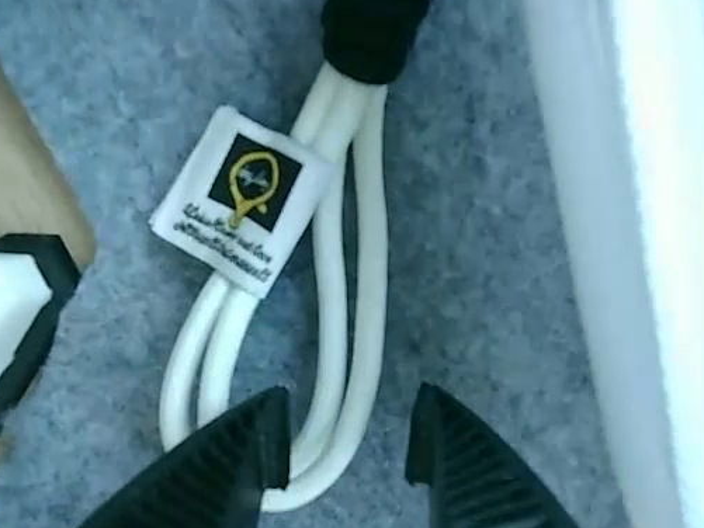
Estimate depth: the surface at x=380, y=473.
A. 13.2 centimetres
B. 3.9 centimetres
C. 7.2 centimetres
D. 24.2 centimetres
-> A
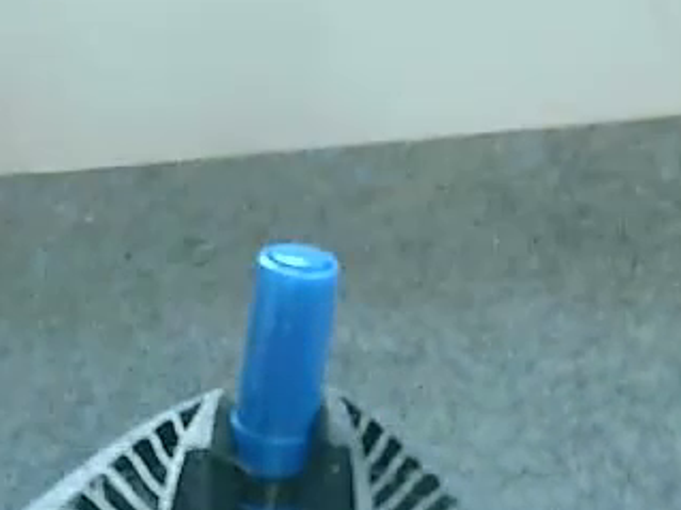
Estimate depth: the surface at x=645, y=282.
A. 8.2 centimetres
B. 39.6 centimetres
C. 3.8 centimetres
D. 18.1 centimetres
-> B
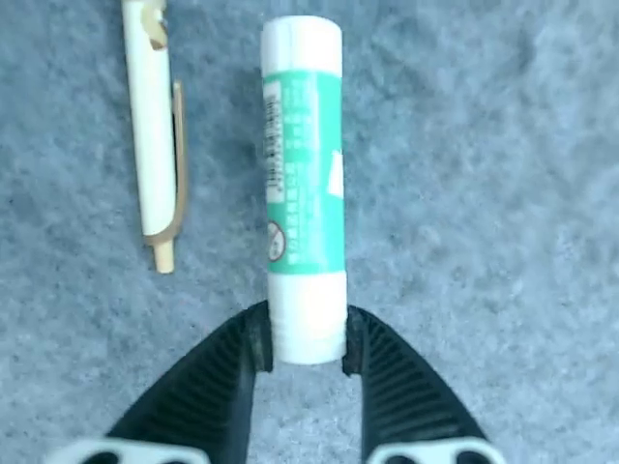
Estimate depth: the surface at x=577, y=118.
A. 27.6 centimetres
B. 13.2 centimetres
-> B
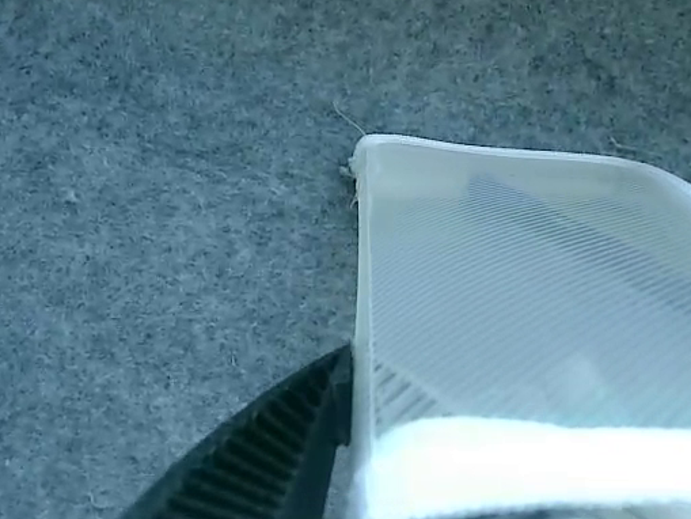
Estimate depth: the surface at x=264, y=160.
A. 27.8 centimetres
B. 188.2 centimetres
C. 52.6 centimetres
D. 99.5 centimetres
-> A
